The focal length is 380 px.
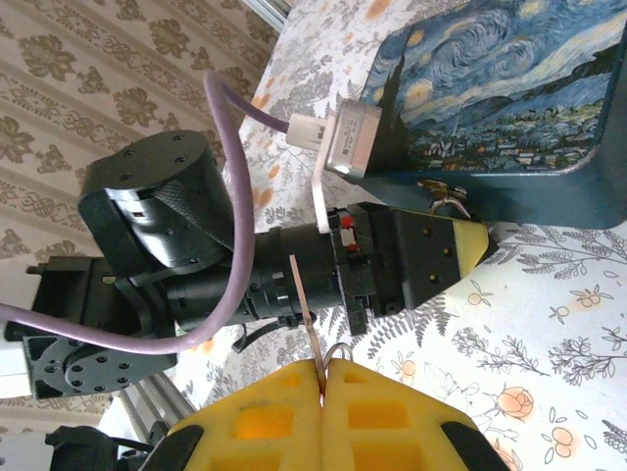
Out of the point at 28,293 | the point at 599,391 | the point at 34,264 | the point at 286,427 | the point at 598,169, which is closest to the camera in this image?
the point at 286,427

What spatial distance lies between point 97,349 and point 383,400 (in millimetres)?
188

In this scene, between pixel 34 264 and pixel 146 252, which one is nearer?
pixel 146 252

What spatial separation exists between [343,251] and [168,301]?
105mm

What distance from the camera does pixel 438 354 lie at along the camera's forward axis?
0.845 feet

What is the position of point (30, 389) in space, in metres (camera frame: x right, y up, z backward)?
(-0.158, -0.085, -0.209)

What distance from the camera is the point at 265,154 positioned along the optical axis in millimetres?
568

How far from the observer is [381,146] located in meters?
0.26

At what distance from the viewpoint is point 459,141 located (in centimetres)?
21.4

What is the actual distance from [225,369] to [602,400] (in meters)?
0.36

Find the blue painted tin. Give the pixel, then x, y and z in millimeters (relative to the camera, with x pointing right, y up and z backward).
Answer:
(509, 88), at (104, 78, -203)

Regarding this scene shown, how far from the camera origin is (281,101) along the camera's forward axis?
0.60 metres

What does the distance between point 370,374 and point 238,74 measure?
0.78m

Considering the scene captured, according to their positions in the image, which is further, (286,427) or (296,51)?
(296,51)

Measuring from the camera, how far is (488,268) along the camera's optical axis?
254mm

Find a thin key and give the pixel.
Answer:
(302, 294)

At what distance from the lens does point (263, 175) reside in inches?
21.59

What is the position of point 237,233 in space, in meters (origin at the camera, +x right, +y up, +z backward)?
(-0.030, 0.001, -0.144)

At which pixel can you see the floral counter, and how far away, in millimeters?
(550, 335), 214 millimeters

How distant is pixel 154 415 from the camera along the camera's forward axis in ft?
1.71
